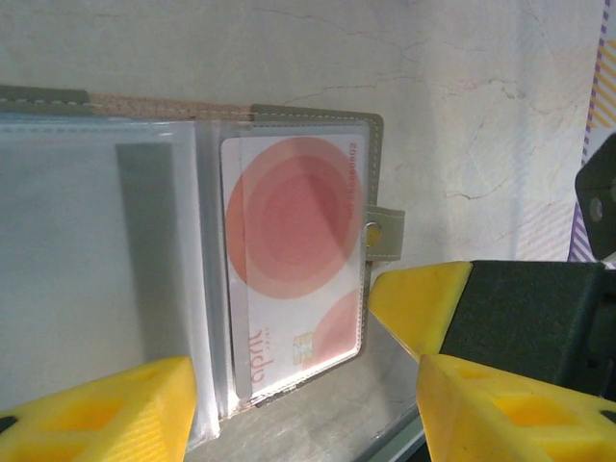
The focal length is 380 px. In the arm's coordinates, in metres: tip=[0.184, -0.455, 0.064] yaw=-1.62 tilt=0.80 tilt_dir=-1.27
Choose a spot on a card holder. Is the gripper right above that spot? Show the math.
Card holder: pixel (292, 226)
Where the gripper would land: (231, 331)
Offset right in the image ≈ 0.023 m
Offset up in the image ≈ 0.030 m
Image right, in the arm's axes = (cos(yaw), sin(yaw)) = (cos(-1.62), sin(-1.62)) = (-0.049, -0.999)
Image up, in the arm's axes = (-sin(yaw), cos(yaw)) = (0.999, -0.049)
Move = offset right × image right + offset up × image up = 0.023 × (-0.049, -0.999) + 0.030 × (0.999, -0.049) = (0.029, -0.024) m
Target = tip + move = (0.184, -0.455) + (0.029, -0.024) = (0.213, -0.479) m
Distance to move = √(0.029² + (-0.024)²) = 0.038 m
Lined up (within 0.02 m)? 0.038 ≥ 0.02, so no
